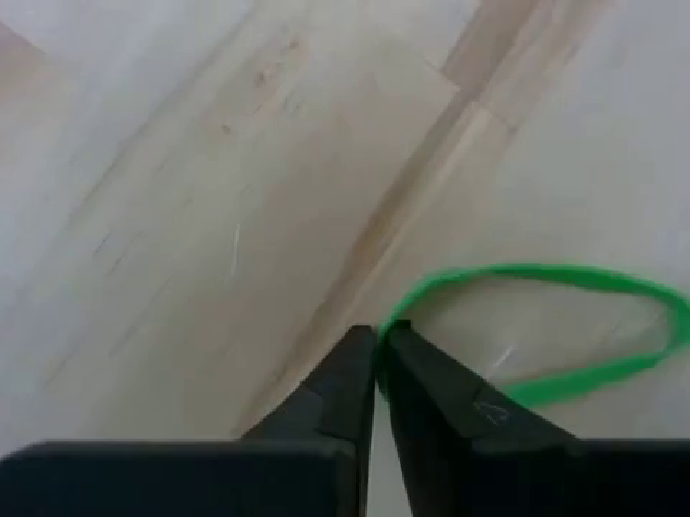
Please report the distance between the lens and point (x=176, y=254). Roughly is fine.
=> approximately 101mm
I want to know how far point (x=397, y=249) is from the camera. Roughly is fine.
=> approximately 102mm
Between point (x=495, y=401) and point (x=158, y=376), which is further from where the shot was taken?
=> point (x=158, y=376)
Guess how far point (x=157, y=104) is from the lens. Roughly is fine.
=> approximately 98mm
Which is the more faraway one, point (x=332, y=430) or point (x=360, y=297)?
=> point (x=360, y=297)
